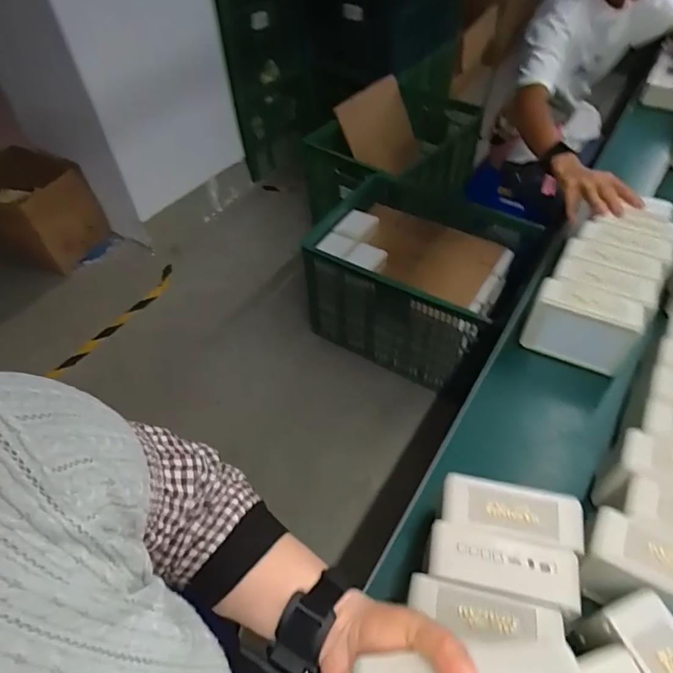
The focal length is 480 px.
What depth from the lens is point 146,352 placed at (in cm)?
198.1

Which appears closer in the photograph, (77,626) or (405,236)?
(77,626)

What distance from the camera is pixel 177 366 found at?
199.6 centimetres

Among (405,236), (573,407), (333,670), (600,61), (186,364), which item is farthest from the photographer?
(186,364)

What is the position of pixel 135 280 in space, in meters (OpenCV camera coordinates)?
(-0.844, -0.234, 2.005)

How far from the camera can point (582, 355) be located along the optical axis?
695mm

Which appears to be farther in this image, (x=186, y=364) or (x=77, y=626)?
(x=186, y=364)

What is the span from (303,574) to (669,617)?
335mm

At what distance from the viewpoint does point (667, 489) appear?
19.42 inches

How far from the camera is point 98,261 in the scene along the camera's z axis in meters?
2.102

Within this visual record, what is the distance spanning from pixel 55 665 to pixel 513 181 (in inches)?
67.57

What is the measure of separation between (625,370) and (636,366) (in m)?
0.040

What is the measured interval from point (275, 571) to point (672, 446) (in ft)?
1.513

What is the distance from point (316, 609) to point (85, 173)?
87.49 inches

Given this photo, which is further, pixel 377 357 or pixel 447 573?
pixel 377 357

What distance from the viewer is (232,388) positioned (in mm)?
2003

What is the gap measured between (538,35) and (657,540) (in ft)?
3.649

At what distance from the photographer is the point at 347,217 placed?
166.5 cm

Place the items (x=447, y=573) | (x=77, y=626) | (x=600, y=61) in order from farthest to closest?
(x=600, y=61) > (x=447, y=573) > (x=77, y=626)

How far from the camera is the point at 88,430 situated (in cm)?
23.8

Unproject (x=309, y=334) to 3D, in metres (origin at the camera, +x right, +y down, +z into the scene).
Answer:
(-0.104, -0.006, 1.830)

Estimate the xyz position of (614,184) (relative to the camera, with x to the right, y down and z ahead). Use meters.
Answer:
(0.476, -0.260, 0.818)

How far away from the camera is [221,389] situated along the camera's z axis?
2003 mm
